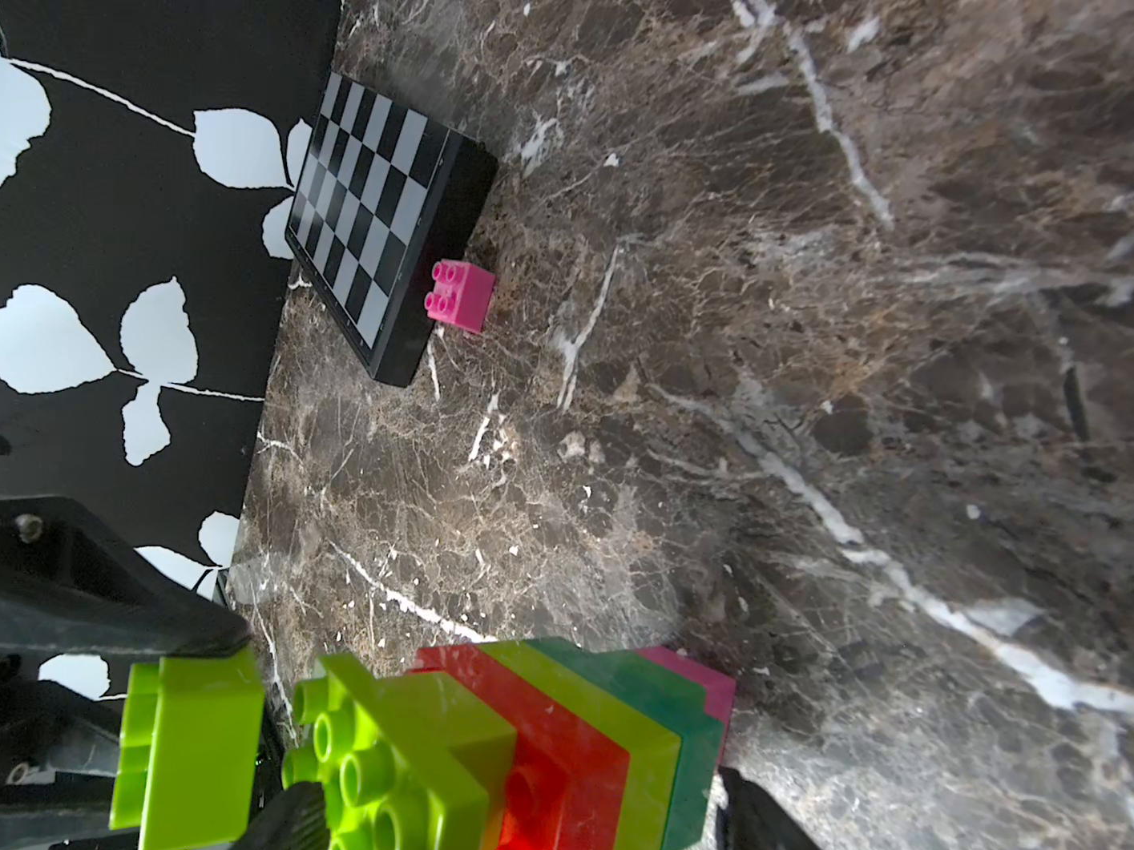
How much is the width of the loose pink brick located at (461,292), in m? about 0.036 m
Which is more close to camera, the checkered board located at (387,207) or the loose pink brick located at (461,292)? the loose pink brick
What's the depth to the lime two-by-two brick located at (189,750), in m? about 0.110 m
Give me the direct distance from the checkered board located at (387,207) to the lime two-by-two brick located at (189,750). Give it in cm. about 33.3 cm
